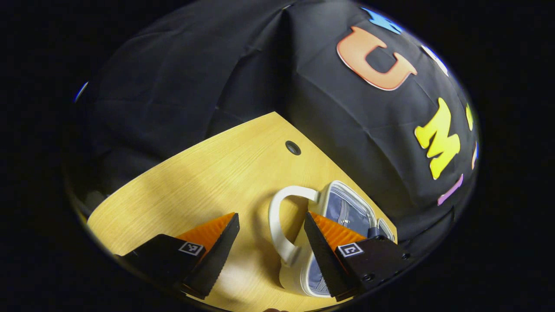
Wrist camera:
Prompt: which is nearer, the surface at (x=191, y=199) or the surface at (x=277, y=105)
[A] the surface at (x=277, y=105)
[B] the surface at (x=191, y=199)
Response: B

Prompt: In three-dimensional space, how far apart are the surface at (x=277, y=105) and the surface at (x=275, y=140)?
[A] 3 inches
[B] 9 inches
[C] 5 inches
[D] 15 inches
Response: B

Prompt: I'd like the distance from the camera to the surface at (x=181, y=215).
[A] 1 inch
[B] 5 inches
[C] 2 inches
Response: B

Prompt: Distance from the surface at (x=335, y=95) to the surface at (x=191, y=199)?
[A] 13 inches
[B] 27 inches
[C] 38 inches
[D] 19 inches
Response: D

Prompt: Estimate the camera's range to the surface at (x=275, y=140).
[A] 26 inches
[B] 14 inches
Response: B

